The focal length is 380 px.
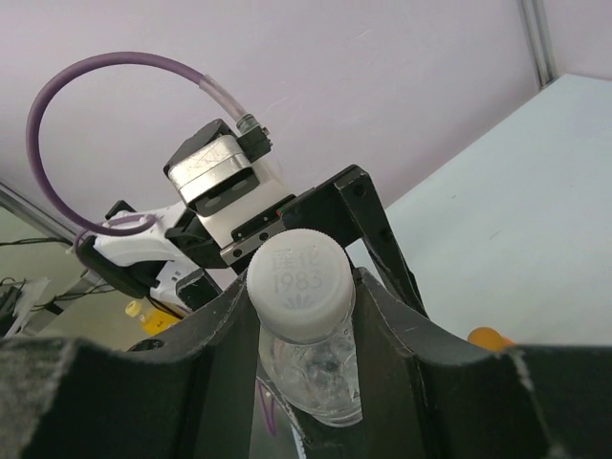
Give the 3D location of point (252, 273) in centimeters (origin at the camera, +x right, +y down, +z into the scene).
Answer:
(-1.8, 1.3, 12.0)

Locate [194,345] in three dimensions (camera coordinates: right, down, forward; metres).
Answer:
(-0.023, 0.022, 0.073)

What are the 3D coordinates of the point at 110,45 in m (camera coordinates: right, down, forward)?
(-0.328, -0.306, 0.607)

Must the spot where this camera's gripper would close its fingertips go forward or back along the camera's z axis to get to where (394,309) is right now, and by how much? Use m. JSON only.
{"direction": "back", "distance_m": 0.052}

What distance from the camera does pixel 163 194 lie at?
29.50 inches

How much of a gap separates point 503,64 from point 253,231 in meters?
0.837

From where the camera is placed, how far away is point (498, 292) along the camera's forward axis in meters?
0.583

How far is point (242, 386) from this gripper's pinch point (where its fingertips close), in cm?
6.0

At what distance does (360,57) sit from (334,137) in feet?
0.541

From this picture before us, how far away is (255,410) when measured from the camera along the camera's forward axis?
27.53 inches

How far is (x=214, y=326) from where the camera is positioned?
0.086 m

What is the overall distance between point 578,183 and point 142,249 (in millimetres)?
690

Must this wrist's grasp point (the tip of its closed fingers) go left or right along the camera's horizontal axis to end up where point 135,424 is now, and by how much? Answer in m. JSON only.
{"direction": "left", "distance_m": 0.021}

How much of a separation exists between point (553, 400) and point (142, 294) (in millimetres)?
589

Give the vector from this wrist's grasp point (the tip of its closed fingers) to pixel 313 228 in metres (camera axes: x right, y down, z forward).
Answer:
(0.003, -0.019, 0.095)

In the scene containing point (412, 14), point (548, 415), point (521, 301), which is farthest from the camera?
point (412, 14)

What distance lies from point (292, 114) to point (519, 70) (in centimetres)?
54.2

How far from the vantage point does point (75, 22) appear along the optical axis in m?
0.580

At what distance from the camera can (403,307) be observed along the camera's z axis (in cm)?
10.0

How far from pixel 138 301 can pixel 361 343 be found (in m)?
0.784

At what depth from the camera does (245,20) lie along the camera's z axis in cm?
65.0

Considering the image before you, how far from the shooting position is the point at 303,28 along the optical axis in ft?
2.243

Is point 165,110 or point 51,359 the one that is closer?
point 51,359

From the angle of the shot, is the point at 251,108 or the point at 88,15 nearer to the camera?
the point at 88,15

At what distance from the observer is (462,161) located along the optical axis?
2.716 feet

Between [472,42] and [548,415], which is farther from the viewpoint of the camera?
[472,42]

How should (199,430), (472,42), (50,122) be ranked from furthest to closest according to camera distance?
(472,42) → (50,122) → (199,430)
